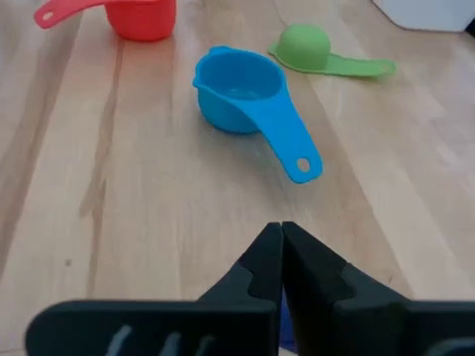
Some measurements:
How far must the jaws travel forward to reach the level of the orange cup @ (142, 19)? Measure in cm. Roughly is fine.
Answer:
I'd say 24 cm.
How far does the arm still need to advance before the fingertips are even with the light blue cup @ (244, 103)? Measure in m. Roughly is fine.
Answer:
About 0.13 m.
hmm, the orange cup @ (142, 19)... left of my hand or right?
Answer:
Left, as far as I can tell.
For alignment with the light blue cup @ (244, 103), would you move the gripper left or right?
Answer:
Confirmed: left.
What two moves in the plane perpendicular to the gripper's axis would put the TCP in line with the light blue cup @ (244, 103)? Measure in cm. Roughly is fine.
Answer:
The gripper should go 1 cm to the left and 3 cm up.
